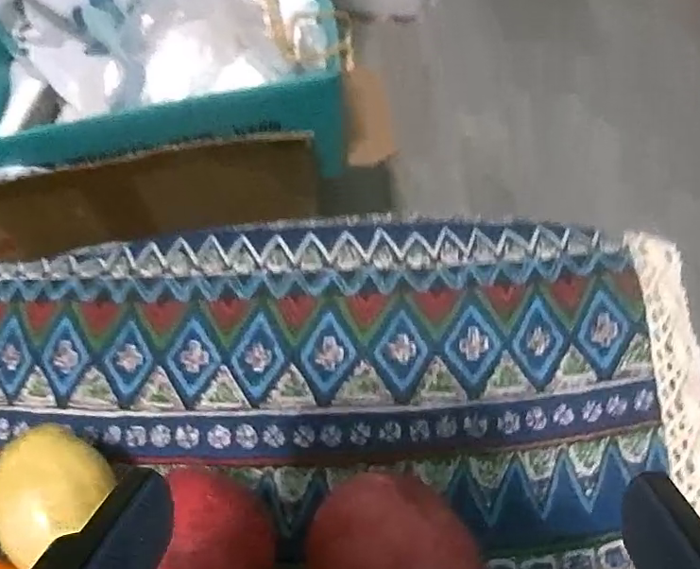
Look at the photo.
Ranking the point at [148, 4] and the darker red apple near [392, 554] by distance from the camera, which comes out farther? the point at [148, 4]
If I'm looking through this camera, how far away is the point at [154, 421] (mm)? roughly 282 mm
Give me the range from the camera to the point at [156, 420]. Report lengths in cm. roughly 28.2 cm
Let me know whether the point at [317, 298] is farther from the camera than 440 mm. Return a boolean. false
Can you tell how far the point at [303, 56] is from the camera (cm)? roughly 41.9 cm
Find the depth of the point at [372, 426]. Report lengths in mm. roughly 280 mm
